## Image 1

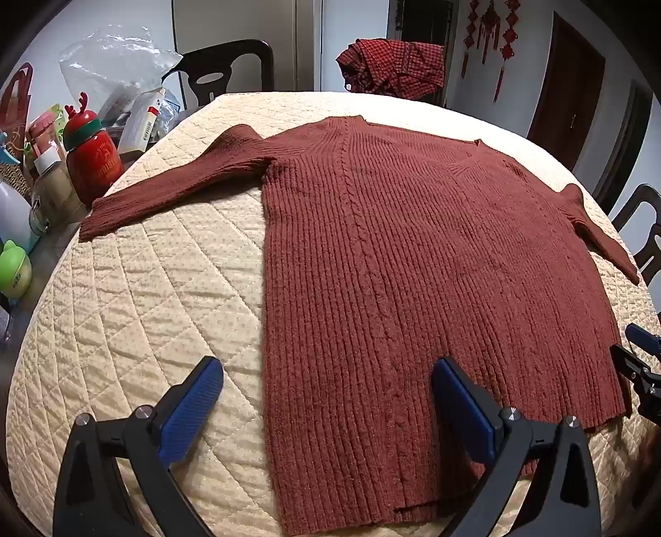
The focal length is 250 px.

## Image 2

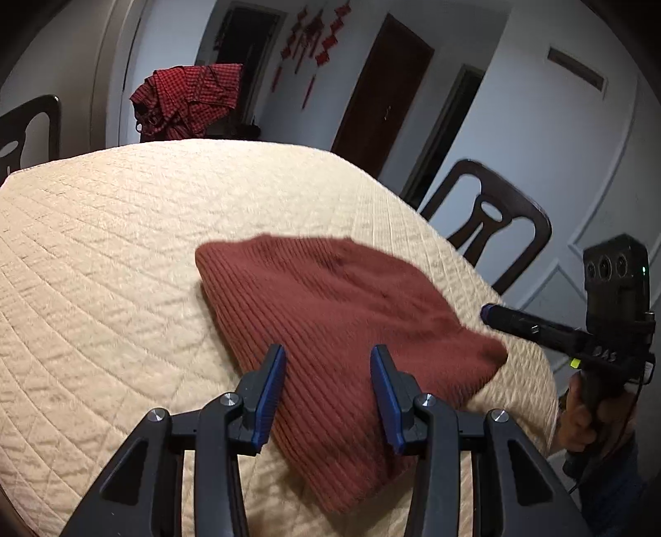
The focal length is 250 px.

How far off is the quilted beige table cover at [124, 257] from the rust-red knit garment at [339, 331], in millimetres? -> ~209 mm
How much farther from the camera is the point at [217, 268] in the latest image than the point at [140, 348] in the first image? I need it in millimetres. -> 62 mm
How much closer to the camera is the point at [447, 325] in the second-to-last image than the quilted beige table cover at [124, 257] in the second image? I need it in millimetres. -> 65 mm
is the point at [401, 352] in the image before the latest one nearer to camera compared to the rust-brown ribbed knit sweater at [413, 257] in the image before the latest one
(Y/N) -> Y
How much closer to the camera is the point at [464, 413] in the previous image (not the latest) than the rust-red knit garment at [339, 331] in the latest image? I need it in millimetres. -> 79 mm
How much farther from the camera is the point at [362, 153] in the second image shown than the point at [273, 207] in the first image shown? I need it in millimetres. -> 2457 mm
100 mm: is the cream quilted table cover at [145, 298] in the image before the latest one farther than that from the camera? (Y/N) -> Y
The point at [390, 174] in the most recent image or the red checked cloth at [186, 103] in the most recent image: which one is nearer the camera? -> The red checked cloth at [186, 103] in the most recent image
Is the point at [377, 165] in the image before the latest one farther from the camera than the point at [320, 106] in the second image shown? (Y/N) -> N
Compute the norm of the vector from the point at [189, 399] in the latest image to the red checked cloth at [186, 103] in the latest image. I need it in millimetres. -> ~1078 mm
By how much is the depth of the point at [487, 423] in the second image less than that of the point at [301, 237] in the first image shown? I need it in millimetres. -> 92 mm
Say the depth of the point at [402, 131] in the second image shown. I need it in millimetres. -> ~2483 mm
